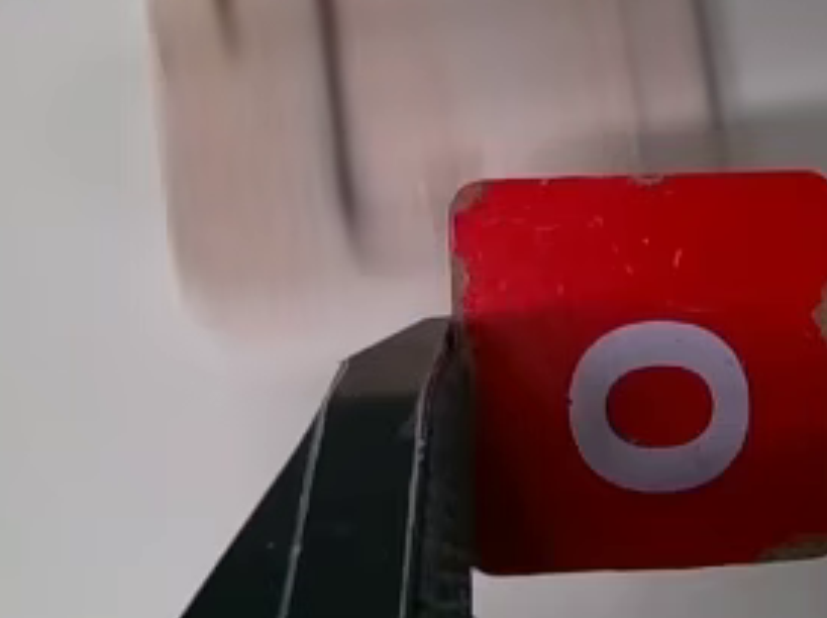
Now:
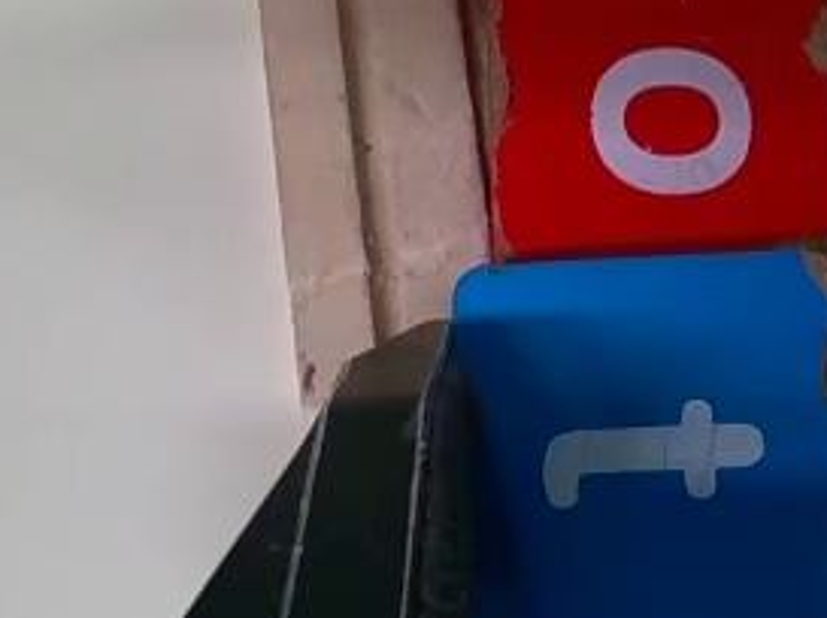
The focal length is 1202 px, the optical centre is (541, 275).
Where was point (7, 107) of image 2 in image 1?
out of view
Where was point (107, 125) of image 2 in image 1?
out of view
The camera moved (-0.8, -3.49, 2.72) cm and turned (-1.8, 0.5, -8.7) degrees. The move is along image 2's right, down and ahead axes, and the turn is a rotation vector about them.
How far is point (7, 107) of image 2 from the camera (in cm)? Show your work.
In image 1: out of view, so can't triangulate
Depth: about 12.2 cm
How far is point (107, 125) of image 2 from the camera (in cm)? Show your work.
In image 1: out of view, so can't triangulate
Depth: about 12.2 cm
